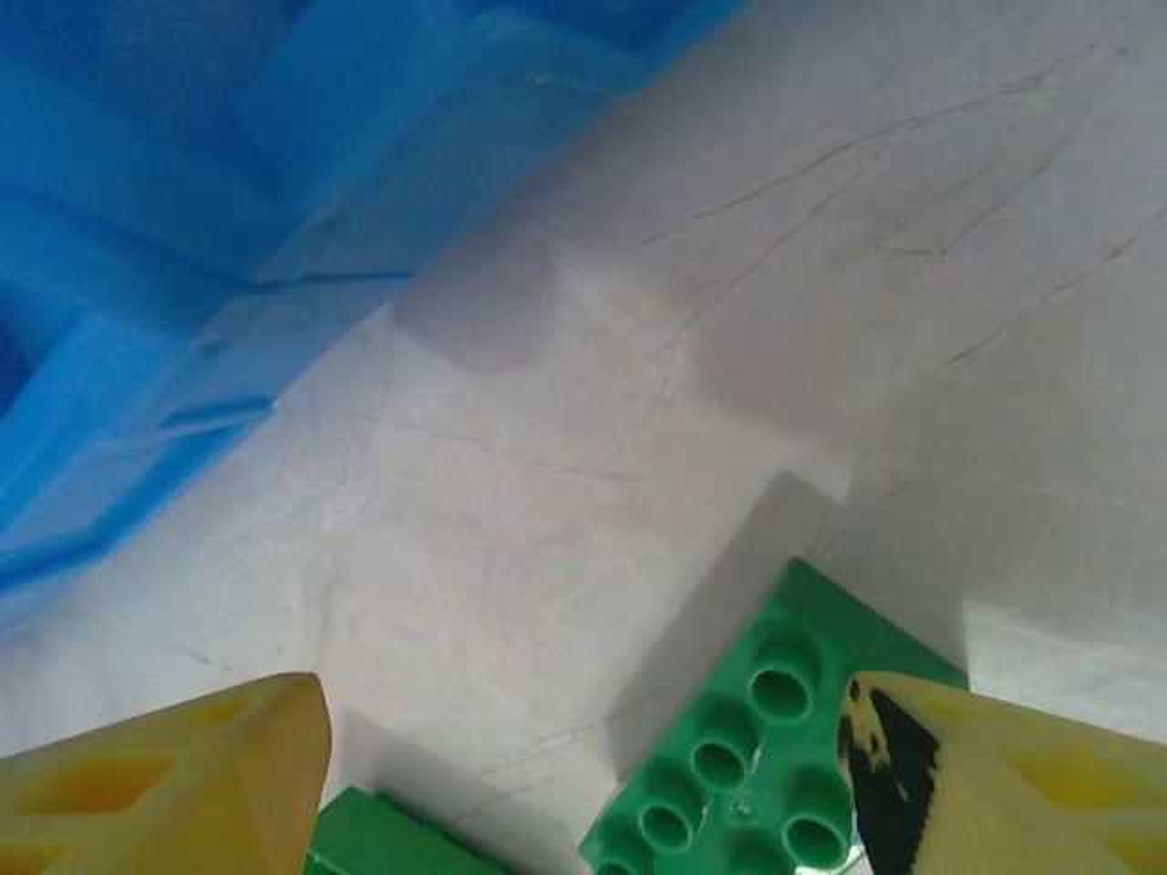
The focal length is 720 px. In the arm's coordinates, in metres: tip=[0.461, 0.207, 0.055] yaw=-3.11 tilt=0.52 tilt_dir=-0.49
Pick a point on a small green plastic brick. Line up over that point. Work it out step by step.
Small green plastic brick: at (739, 793)
Where the gripper would land: (682, 598)
Error right in the image ≈ 0.015 m
Error up in the image ≈ -0.024 m
Image right, in the arm's axes = (cos(yaw), sin(yaw)) = (cos(-3.11), sin(-3.11)) = (-1.000, -0.032)
Image up, in the arm's axes = (-sin(yaw), cos(yaw)) = (0.032, -1.000)
Move = error right × image right + error up × image up = 0.015 × (-1.000, -0.032) + (-0.024) × (0.032, -1.000) = (-0.016, 0.024) m
New position = tip + move = (0.461, 0.207) + (-0.016, 0.024) = (0.445, 0.231) m
Distance to move = √((-0.016)² + 0.024²) = 0.029 m
Lined up before moving (within 0.02 m)? 0.029 ≥ 0.02, so no
